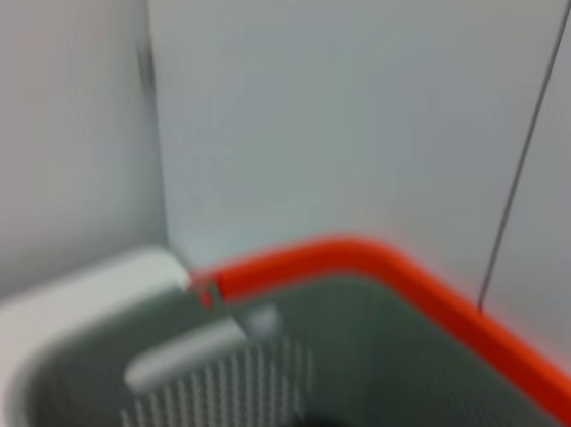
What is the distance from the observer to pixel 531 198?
34.8 cm

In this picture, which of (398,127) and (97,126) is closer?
(398,127)

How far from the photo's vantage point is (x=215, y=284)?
42.3cm

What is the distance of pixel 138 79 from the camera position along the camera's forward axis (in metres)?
0.643

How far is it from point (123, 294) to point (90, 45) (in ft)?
0.904

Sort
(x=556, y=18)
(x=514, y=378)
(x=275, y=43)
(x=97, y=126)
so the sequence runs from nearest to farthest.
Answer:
(x=556, y=18), (x=514, y=378), (x=275, y=43), (x=97, y=126)

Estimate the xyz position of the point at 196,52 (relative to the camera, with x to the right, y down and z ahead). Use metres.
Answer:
(-0.082, -0.149, 0.575)

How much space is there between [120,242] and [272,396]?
0.339 meters

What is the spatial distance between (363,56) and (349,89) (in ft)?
0.098

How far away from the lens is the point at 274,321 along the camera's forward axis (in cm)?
42.7

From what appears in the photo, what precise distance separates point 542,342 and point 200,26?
38.4cm

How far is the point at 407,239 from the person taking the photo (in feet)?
1.446

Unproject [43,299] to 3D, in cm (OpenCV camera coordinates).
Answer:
(-26.9, 9.6, 70.0)

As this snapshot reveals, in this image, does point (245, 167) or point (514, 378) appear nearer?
point (514, 378)

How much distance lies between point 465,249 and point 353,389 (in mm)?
169

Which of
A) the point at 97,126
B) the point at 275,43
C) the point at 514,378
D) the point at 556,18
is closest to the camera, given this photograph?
the point at 556,18

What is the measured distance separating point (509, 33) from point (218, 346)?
25.7 cm

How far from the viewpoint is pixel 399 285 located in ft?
1.466

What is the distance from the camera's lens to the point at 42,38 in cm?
57.4

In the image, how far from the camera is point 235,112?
1.868 feet

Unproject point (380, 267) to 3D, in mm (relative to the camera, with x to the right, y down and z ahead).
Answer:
(70, 40, 457)

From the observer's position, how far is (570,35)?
0.982ft

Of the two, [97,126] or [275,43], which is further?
[97,126]
